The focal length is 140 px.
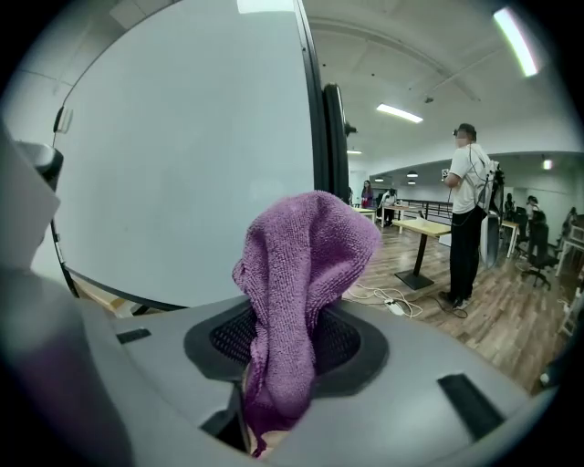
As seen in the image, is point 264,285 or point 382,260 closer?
point 264,285

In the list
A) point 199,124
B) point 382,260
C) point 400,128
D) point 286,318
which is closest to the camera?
point 286,318

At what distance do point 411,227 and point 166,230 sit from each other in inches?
71.04

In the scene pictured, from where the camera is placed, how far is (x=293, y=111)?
14.2 centimetres

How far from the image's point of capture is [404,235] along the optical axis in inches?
126.68

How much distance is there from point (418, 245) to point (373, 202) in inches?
82.11

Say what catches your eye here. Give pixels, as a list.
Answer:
- purple cloth (305, 274)

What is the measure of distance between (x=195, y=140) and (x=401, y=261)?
9.133 feet

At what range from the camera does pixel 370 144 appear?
413.5 cm

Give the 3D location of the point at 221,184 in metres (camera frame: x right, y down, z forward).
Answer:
(-0.087, -0.054, 0.159)

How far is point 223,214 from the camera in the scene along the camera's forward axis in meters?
0.17

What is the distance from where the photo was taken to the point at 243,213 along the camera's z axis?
0.17 m

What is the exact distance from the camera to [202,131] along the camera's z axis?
143 mm

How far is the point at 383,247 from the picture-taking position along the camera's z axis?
2.63 meters

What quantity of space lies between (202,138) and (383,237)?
4.09 metres

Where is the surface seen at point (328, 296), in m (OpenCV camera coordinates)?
(0.024, 0.042, 0.078)

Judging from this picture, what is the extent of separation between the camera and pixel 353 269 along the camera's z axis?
0.08 meters

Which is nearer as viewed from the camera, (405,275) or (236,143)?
(236,143)
